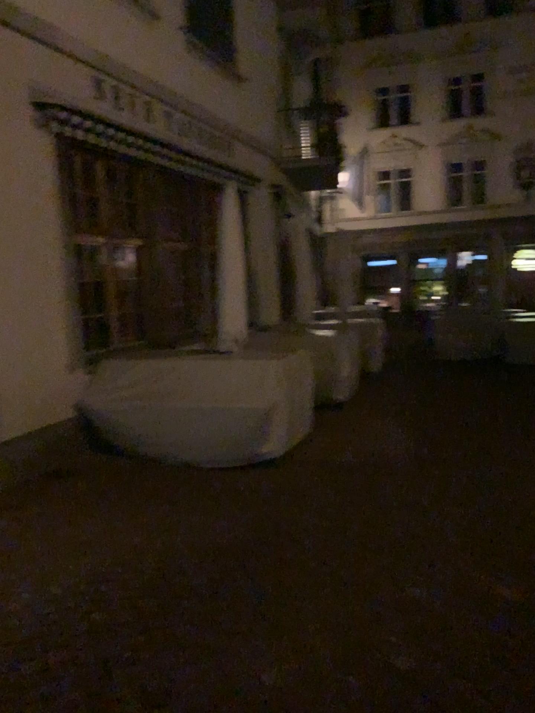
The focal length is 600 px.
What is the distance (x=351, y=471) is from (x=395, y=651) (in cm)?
236

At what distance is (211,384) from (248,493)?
995mm

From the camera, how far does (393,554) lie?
11.4 ft

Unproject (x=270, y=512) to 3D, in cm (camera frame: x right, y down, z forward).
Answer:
(3, 111, 405)

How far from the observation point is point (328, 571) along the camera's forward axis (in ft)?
10.7

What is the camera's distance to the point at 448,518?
4.01 m

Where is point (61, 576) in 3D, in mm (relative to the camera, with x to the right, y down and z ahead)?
(-1084, 1205, 3160)

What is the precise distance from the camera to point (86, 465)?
498cm

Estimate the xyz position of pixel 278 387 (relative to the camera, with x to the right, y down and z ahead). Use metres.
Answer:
(0.10, 0.31, 4.81)

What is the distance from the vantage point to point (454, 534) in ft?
12.4

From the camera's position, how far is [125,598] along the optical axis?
2936 millimetres

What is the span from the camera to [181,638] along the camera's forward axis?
2635 mm

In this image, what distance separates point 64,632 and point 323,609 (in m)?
1.20

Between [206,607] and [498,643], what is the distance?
1344mm

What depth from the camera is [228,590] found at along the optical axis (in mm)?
3025

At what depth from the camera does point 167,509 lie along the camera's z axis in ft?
13.4
